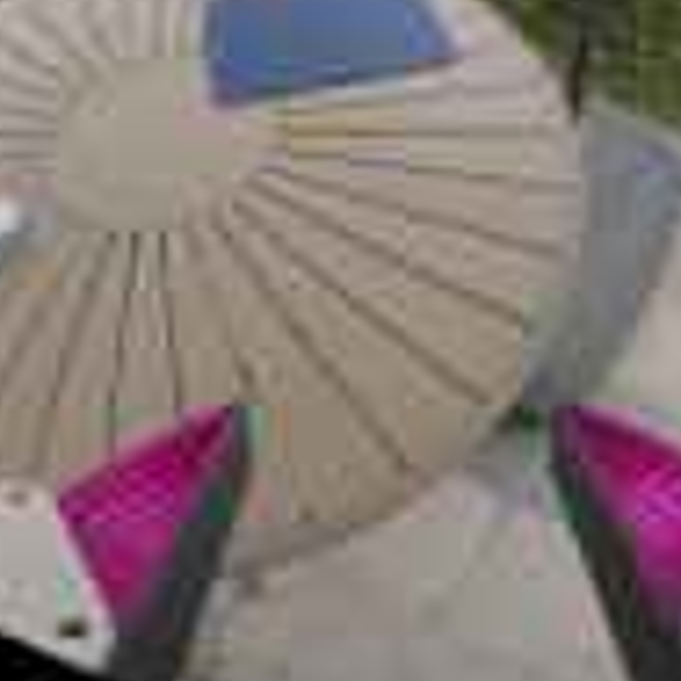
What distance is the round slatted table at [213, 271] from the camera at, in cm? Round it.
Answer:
49 centimeters
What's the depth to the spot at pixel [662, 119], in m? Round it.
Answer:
1.48 meters
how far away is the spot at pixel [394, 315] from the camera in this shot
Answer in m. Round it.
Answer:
0.46 meters
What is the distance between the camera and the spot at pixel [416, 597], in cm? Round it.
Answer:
106 centimeters
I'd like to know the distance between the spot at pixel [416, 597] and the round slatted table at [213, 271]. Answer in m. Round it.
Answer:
0.81 meters
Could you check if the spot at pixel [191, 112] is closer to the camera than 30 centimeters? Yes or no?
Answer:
no
